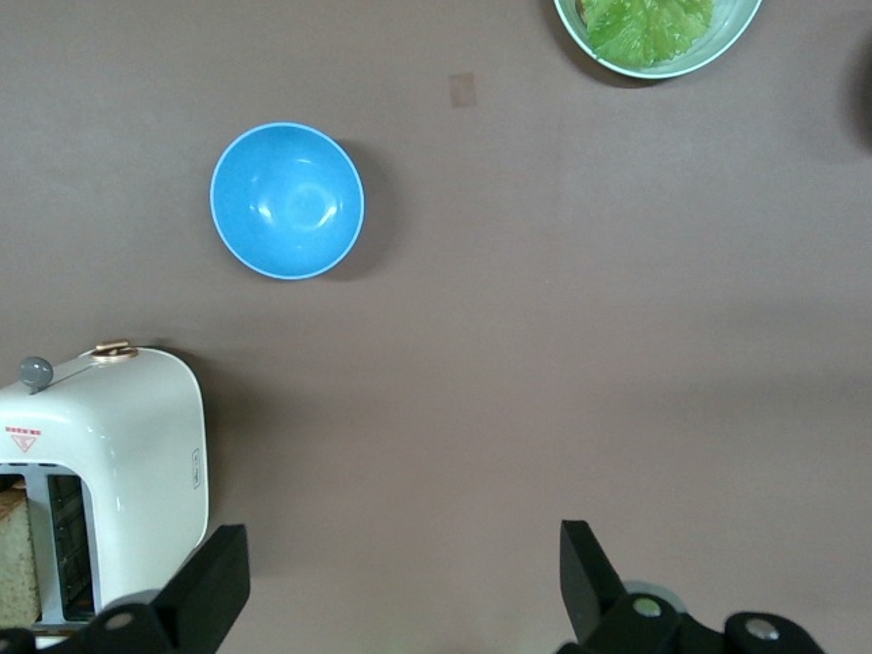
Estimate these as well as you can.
Find the distance between the blue bowl and the camera. [mm] Format: JSON
=> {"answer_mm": 507}
width of the blue bowl in mm? Format: JSON
=> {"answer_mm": 134}
Taking depth into account, what's the distance between the toaster at pixel 104,428 and the blue bowl at pixel 286,194 in mm? Format: JSON
=> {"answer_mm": 257}
